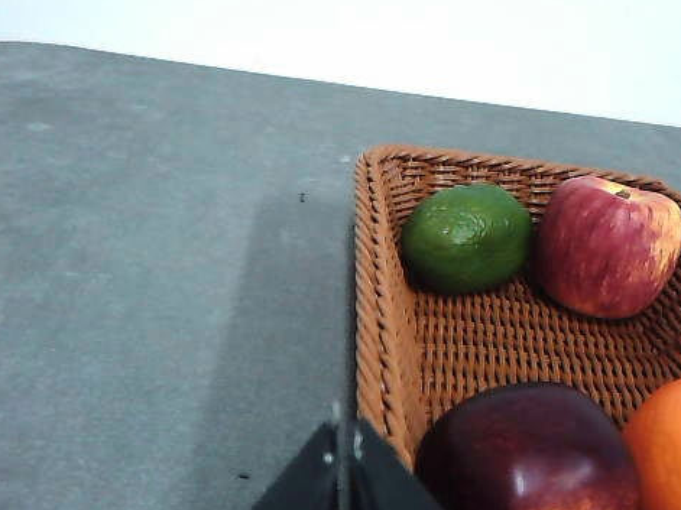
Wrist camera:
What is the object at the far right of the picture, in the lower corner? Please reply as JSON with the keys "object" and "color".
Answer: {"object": "round fruit, partly in view", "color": "orange"}
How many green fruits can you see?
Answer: Just one
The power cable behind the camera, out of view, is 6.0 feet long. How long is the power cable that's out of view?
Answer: 6.0 feet
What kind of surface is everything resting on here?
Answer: Everything is resting on a flat, dull grey surface.
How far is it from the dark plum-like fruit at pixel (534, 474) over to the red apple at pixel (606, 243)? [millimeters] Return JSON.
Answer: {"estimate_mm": 171}
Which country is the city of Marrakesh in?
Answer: Morocco
